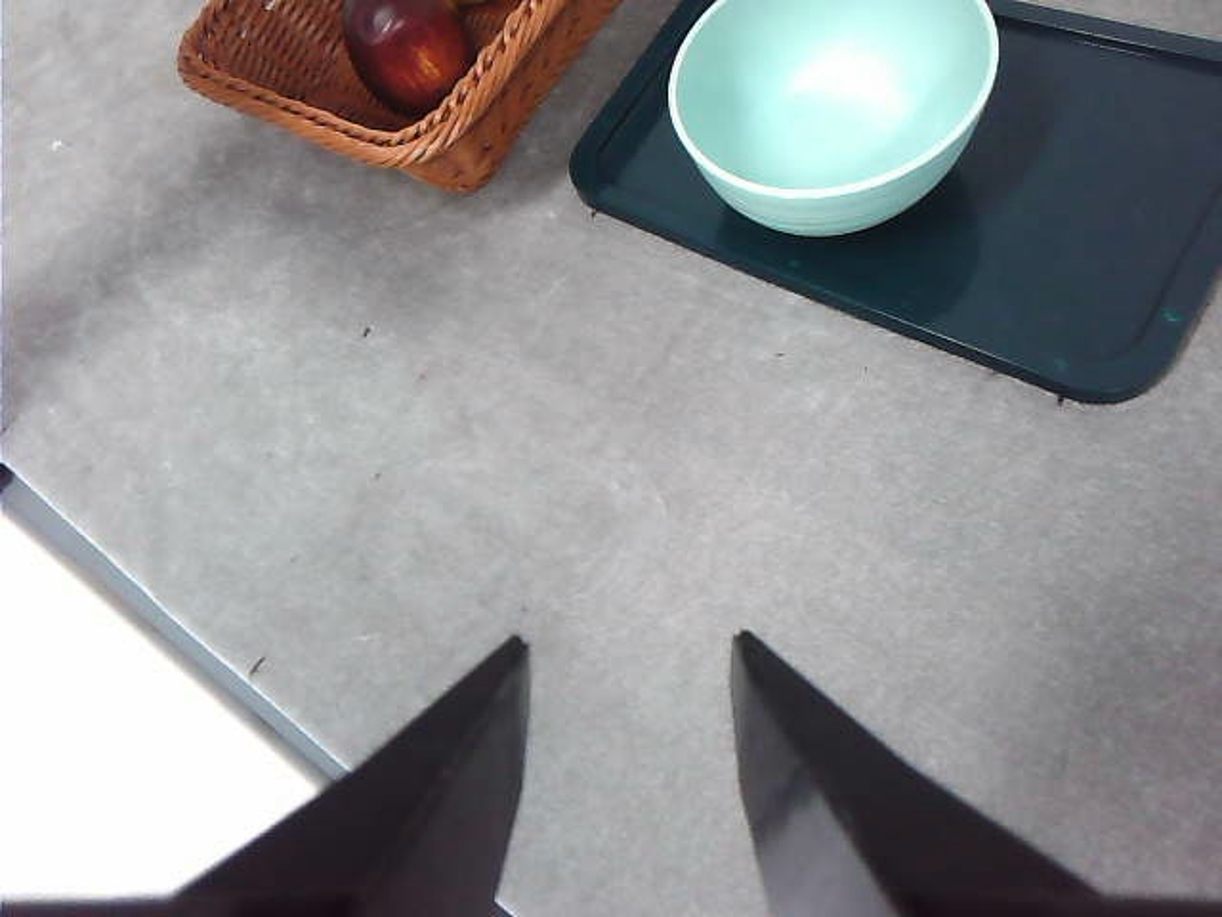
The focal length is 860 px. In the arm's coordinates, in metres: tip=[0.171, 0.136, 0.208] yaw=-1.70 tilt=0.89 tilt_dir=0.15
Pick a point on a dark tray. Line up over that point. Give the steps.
Dark tray: at (1058, 262)
Spot straight below the gripper: (806, 797)
Offset right in the picture ≈ 0.112 m
Offset up in the picture ≈ 0.185 m
Picture right, in the arm's axes = (cos(yaw), sin(yaw)) = (cos(-1.70), sin(-1.70)) = (-0.129, -0.992)
Picture up, in the arm's axes = (-sin(yaw), cos(yaw)) = (0.992, -0.129)
Move = offset right * picture right + offset up * picture up = 0.112 * (-0.129, -0.992) + 0.185 * (0.992, -0.129) = (0.169, -0.135) m
Target = tip + move = (0.171, 0.136) + (0.169, -0.135) = (0.340, 0.001) m
Distance to move = sqrt(0.169^2 + (-0.135)^2) = 0.216 m
Lined up already (within 0.02 m)? 0.216 >= 0.02, so no
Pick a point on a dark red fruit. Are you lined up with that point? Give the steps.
Dark red fruit: at (409, 46)
Spot straight below the gripper: (806, 797)
Offset right in the picture ≈ -0.145 m
Offset up in the picture ≈ 0.324 m
Picture right, in the arm's axes = (cos(yaw), sin(yaw)) = (cos(-1.70), sin(-1.70)) = (-0.129, -0.992)
Picture up, in the arm's axes = (-sin(yaw), cos(yaw)) = (0.992, -0.129)
Move = offset right * picture right + offset up * picture up = -0.145 * (-0.129, -0.992) + 0.324 * (0.992, -0.129) = (0.340, 0.102) m
Target = tip + move = (0.171, 0.136) + (0.340, 0.102) = (0.511, 0.238) m
Distance to move = sqrt(0.340^2 + 0.102^2) = 0.355 m
Lined up (within 0.02 m)? 0.355 >= 0.02, so no
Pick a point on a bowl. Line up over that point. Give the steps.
Bowl: at (821, 113)
Spot straight below the gripper: (806, 797)
Offset right in the picture ≈ 0.034 m
Offset up in the picture ≈ 0.277 m
Picture right, in the arm's axes = (cos(yaw), sin(yaw)) = (cos(-1.70), sin(-1.70)) = (-0.129, -0.992)
Picture up, in the arm's axes = (-sin(yaw), cos(yaw)) = (0.992, -0.129)
Move = offset right * picture right + offset up * picture up = 0.034 * (-0.129, -0.992) + 0.277 * (0.992, -0.129) = (0.270, -0.069) m
Target = tip + move = (0.171, 0.136) + (0.270, -0.069) = (0.441, 0.067) m
Distance to move = sqrt(0.270^2 + (-0.069)^2) = 0.279 m
Lined up already (within 0.02 m)? 0.279 >= 0.02, so no
